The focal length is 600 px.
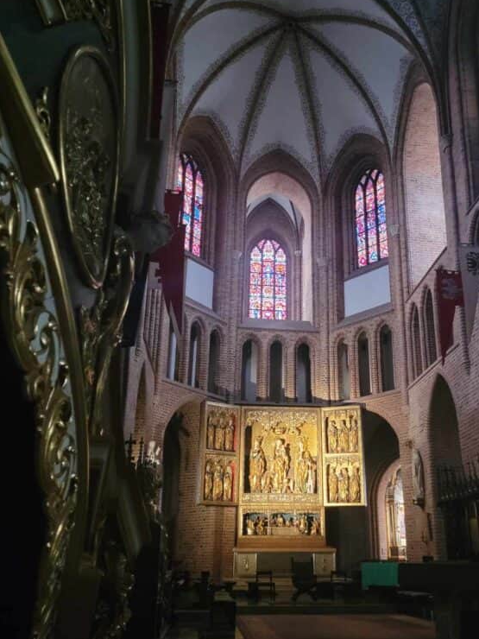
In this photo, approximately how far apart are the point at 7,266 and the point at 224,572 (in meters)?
17.9

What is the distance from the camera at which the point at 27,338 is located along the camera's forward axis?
1064 millimetres

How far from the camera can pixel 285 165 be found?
2353 cm

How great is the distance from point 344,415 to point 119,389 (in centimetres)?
1698

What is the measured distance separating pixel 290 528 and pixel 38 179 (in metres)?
17.8

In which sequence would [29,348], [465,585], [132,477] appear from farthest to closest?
1. [465,585]
2. [132,477]
3. [29,348]

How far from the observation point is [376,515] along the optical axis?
21.0m

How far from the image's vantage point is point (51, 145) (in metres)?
1.29

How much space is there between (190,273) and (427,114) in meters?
9.14

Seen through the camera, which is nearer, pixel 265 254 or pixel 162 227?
pixel 162 227

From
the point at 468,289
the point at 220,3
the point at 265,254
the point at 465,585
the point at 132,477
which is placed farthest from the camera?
the point at 265,254

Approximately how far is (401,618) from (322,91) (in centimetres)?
1758

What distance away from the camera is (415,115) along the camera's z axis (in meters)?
18.9

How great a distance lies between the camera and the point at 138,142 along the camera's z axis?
7.34 ft

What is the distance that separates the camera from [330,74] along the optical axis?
68.9 ft

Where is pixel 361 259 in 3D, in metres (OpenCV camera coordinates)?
(4.41, -2.16, 21.38)

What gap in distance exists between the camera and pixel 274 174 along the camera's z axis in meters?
23.9

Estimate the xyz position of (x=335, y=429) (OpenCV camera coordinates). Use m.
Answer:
(3.01, 3.46, 18.47)

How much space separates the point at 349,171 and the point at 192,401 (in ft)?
35.2

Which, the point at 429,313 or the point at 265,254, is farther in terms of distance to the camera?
the point at 265,254

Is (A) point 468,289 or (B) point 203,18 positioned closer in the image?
(A) point 468,289

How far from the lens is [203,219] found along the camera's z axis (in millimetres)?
21998

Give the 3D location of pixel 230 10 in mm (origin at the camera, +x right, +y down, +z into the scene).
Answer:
(-247, -9481, 18620)
